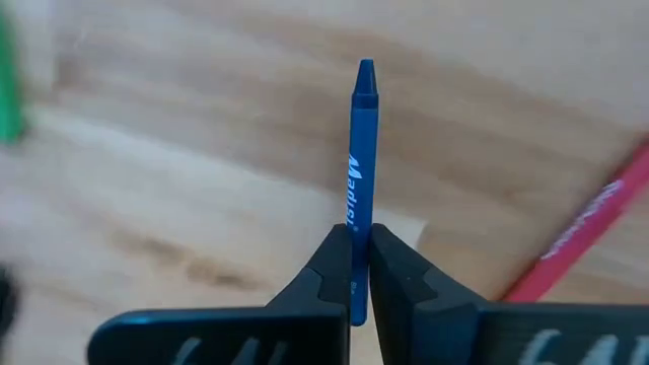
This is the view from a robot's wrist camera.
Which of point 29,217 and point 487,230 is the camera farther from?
point 29,217

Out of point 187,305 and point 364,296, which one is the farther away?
point 187,305

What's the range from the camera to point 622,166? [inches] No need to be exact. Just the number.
4

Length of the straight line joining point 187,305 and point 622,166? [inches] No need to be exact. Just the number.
7

